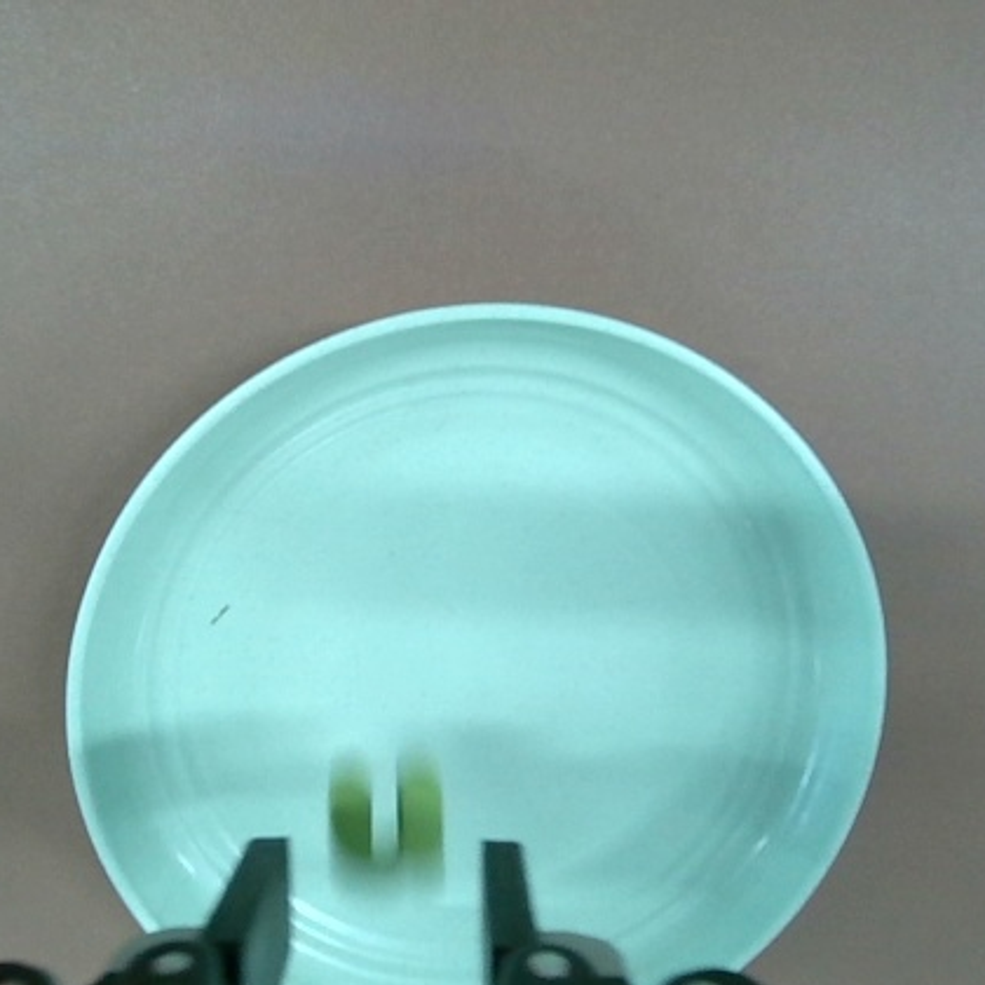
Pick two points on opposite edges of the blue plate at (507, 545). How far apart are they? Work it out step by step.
Physical size ≈ 19.6 cm
Opposite edges: (85, 817), (857, 532)
Size in the image = sqrt((857 - 85)^2 + (817 - 532)^2) = 823 px
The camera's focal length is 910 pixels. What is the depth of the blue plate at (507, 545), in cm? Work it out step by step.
Depth = focal length * physical size / size in the image = 910 * 19.6 / 823 = 21.7 cm
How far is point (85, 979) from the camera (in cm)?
25.6
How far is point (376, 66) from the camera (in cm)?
20.5
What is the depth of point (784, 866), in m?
0.242
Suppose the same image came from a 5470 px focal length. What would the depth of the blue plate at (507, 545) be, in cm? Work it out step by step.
Depth = focal length * physical size / size in the image = 5470 * 19.6 / 823 = 130.3 cm
